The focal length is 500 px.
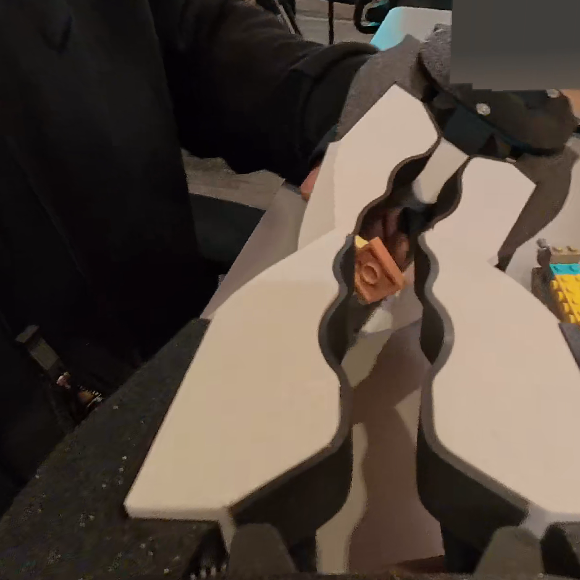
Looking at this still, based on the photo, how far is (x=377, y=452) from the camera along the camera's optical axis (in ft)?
0.68

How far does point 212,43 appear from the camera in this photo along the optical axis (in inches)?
14.09

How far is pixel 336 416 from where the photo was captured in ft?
0.25

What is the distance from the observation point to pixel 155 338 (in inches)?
11.55

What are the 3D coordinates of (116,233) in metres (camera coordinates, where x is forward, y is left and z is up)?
(0.265, 0.080, 0.029)

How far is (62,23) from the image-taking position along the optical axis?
0.783ft

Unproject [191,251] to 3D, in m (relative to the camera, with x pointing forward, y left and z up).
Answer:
(0.337, 0.057, 0.026)

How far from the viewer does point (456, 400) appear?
0.246 feet

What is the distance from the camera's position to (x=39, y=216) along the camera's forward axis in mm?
219

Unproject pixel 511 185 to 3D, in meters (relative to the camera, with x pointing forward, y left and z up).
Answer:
(0.173, -0.085, 0.040)

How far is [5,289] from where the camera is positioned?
206 mm

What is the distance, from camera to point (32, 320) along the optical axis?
8.62 inches
